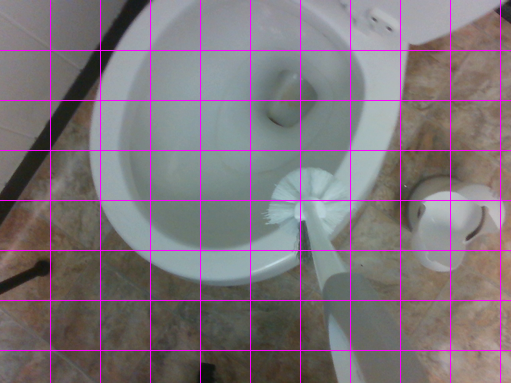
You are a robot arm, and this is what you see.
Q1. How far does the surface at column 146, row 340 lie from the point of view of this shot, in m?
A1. 0.954

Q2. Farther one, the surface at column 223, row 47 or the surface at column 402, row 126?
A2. surface at column 402, row 126

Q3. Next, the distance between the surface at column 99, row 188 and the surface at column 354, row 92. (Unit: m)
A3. 0.352

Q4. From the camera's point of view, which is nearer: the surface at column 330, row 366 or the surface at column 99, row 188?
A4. surface at column 99, row 188

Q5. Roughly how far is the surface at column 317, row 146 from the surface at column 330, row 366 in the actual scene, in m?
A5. 0.442

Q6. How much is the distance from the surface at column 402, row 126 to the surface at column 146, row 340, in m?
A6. 0.648

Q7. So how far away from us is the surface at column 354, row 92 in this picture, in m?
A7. 0.652

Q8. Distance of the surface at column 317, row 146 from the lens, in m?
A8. 0.726

